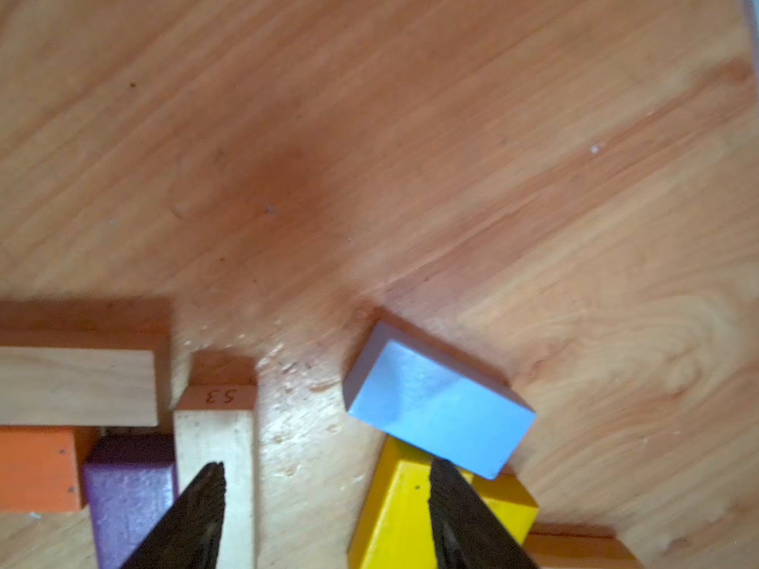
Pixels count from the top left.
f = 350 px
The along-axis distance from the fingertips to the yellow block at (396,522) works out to 0.013 m.
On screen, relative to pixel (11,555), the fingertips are higher.
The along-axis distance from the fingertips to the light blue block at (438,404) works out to 0.024 m.
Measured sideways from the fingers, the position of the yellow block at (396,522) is 0.023 m right.
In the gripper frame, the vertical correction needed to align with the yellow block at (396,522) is 0.040 m down.
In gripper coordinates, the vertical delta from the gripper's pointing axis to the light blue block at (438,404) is 0.003 m up.
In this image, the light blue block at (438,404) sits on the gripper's right.
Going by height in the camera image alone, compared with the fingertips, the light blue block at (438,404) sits higher.
